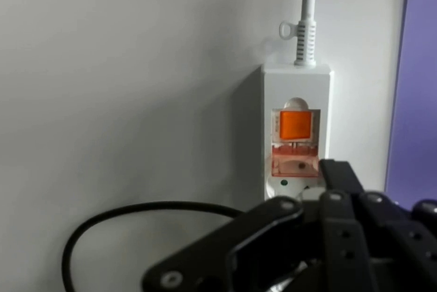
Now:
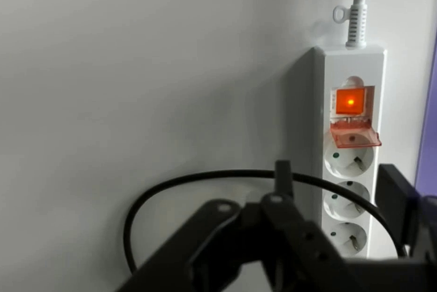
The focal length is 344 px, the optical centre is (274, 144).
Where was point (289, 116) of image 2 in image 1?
[236, 139]
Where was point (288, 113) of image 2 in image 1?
[235, 135]
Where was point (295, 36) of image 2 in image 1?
[245, 53]
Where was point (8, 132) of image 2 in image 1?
out of view
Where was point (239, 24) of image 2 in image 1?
[183, 35]
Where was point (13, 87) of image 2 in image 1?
out of view
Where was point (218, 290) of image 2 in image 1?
on the gripper
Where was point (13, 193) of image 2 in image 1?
out of view
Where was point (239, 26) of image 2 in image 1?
[182, 38]
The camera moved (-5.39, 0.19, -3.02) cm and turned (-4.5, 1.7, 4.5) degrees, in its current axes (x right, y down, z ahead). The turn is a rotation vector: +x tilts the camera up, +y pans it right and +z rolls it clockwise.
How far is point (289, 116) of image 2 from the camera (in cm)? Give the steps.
Same point in image 1: (236, 139)
Lens distortion: small
Corrected for the turn = (236, 139) rotated by (4.5, -1.7, -4.5) degrees = (224, 115)
Disparity in x = 224 - 289 = -65 px
Pixels from centre = 224 - 274 = -50 px
Depth = (focal length * move right - pixels from centre * move ahead) / disparity = (344 * (-5.39) - (-50) * (-3.02)) / (-65) = (-1854.16 - 151) / (-65) = -2005.16 / (-65) = 30.8 cm
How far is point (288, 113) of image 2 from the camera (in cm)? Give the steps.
Same point in image 1: (235, 135)
Lens distortion: small
Corrected for the turn = (235, 135) rotated by (4.5, -1.7, -4.5) degrees = (223, 111)
Disparity in x = 223 - 288 = -65 px
Pixels from centre = 223 - 274 = -51 px
Depth = (focal length * move right - pixels from centre * move ahead) / disparity = (344 * (-5.39) - (-51) * (-3.02)) / (-65) = (-1854.16 - 154.02) / (-65) = -2008.18 / (-65) = 30.9 cm
